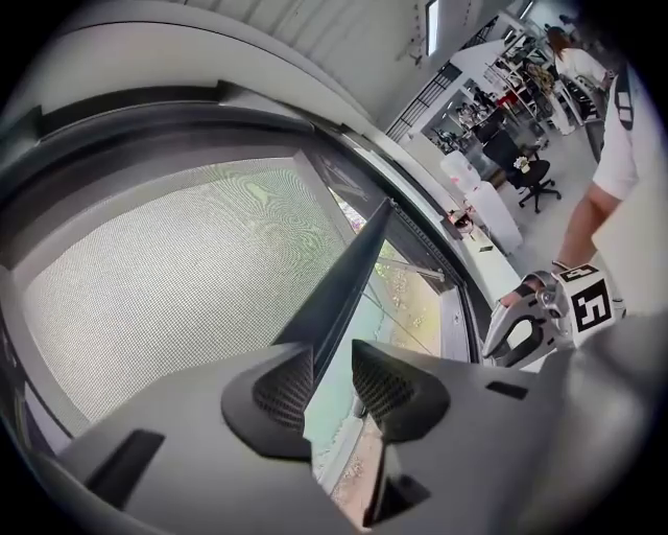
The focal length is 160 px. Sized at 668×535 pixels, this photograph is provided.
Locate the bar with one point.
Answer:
(355, 261)

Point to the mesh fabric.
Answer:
(168,273)

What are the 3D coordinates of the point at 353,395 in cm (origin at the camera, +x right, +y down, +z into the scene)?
(6.6, 39.4, 39.8)

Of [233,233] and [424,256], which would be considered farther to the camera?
[424,256]

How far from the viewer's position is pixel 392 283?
2.069ft

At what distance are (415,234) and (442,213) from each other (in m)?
1.900

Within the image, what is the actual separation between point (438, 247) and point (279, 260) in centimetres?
51.3

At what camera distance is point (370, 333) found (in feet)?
1.816

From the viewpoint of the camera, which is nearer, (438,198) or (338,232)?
(338,232)

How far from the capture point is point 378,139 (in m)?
2.331

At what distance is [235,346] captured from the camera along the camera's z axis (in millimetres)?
235

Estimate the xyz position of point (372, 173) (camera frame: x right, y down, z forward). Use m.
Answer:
(0.131, -0.298, 0.460)

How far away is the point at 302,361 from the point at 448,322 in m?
0.546

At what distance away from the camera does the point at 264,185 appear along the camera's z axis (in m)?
0.379

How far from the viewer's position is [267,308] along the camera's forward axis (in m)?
0.305

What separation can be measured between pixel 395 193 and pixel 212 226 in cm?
50.6

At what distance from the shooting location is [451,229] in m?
1.737

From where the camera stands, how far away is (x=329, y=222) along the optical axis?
1.839ft
